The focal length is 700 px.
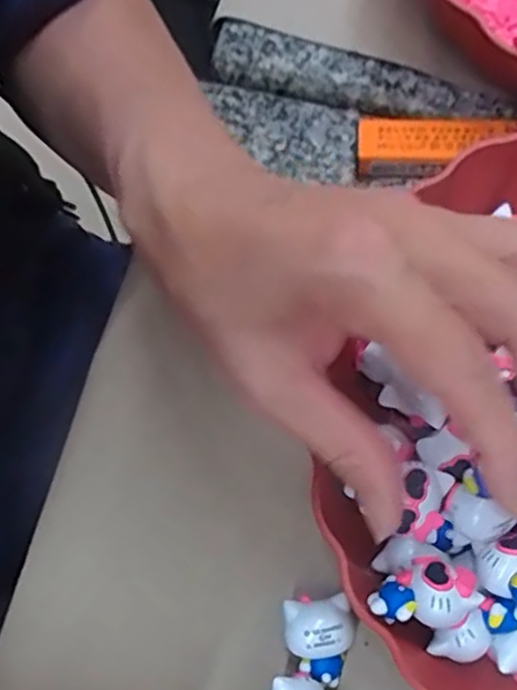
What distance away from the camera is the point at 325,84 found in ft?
1.210

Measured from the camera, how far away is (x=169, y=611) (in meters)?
0.284

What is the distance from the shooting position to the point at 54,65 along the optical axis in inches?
12.10

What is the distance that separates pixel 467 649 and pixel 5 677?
0.595 ft

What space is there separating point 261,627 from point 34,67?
238mm

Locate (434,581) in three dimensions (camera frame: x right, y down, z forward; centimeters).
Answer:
(5.7, 7.6, 21.0)

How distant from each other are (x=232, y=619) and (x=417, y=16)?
0.958 feet

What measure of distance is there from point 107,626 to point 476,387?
0.196 metres

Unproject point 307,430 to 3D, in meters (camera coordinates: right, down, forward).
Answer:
(0.014, 0.026, 0.201)

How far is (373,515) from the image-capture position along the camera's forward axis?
0.651 ft

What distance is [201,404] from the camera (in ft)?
1.014

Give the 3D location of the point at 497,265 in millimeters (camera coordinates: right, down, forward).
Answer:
(62, -19, 183)

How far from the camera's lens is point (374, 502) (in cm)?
19.8

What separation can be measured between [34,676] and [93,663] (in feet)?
0.074

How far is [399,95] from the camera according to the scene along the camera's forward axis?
361 millimetres

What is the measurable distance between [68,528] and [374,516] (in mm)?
150

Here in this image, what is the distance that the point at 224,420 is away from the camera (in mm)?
303

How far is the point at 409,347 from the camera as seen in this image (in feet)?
0.566
